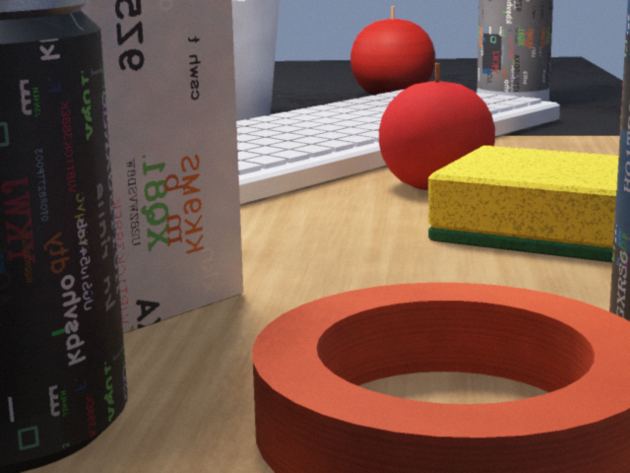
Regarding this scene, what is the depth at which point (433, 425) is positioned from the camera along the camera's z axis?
0.247 m

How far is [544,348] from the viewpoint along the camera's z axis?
319 millimetres

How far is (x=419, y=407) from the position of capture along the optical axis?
25.6 cm

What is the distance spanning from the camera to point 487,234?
0.468 meters

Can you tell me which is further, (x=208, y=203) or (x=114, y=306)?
(x=208, y=203)

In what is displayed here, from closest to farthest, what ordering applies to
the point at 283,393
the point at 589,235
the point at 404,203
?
the point at 283,393 < the point at 589,235 < the point at 404,203

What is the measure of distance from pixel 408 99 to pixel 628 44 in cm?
22.8

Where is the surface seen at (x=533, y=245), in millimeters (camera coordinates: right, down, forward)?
(94, 4, 457)

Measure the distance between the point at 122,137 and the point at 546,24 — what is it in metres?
0.531

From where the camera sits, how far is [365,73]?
34.39 inches

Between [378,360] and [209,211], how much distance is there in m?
0.098

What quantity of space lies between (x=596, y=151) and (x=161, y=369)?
406 mm

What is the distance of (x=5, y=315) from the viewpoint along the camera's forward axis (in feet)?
0.856

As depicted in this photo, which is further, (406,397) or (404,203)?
(404,203)

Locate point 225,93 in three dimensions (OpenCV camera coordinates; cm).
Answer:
(-3.3, -5.2, 38.9)

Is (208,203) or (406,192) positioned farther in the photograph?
(406,192)

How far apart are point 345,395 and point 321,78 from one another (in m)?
0.797

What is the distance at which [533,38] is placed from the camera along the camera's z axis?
0.809m

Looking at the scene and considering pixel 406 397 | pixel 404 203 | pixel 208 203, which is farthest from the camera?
pixel 404 203

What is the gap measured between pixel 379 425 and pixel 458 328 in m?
0.091

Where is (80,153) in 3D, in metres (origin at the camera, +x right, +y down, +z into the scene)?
(-0.059, -0.021, 0.268)

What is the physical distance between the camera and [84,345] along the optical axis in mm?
278

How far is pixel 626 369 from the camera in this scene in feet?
0.907
